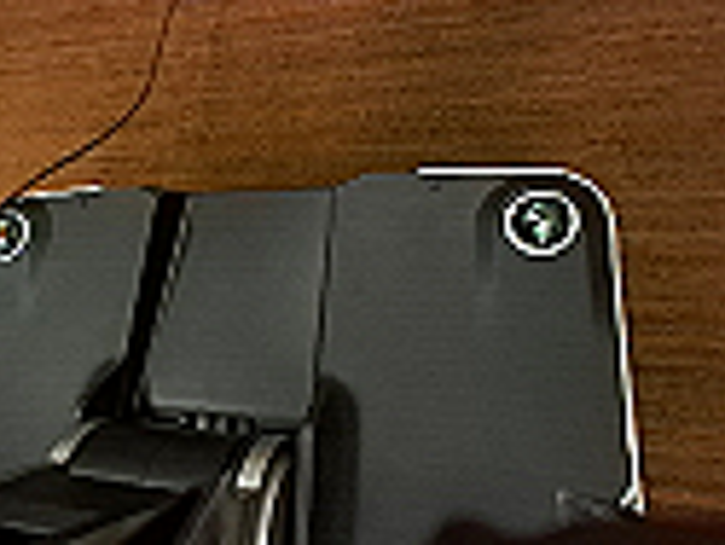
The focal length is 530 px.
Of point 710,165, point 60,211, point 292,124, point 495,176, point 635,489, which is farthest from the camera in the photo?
point 292,124

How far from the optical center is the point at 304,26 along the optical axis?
2.745ft

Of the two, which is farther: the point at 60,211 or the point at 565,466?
the point at 60,211

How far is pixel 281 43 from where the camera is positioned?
837mm

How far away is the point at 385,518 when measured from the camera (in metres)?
0.390

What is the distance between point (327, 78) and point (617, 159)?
1.386ft

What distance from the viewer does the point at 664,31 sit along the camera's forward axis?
74.0 centimetres

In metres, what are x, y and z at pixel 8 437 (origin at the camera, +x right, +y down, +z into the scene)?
(-0.343, 0.161, 0.478)

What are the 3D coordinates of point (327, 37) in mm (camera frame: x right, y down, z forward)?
(-56, -371, 824)

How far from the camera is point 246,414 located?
1.511 ft

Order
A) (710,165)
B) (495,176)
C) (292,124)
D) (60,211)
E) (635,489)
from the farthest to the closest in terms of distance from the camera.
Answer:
(292,124), (710,165), (60,211), (495,176), (635,489)

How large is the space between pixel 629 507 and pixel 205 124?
74.4 cm

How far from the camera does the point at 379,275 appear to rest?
45.3 centimetres

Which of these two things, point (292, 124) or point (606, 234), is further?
point (292, 124)

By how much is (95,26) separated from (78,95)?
140 millimetres

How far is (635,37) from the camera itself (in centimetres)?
74.4

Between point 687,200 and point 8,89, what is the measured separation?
3.642ft

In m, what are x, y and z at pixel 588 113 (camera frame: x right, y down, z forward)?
(0.298, -0.212, 0.728)

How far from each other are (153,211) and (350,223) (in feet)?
0.686

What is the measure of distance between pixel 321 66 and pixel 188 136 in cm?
24.0

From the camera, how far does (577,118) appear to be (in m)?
0.730

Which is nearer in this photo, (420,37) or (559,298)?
(559,298)

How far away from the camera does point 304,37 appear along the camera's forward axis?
0.832 m
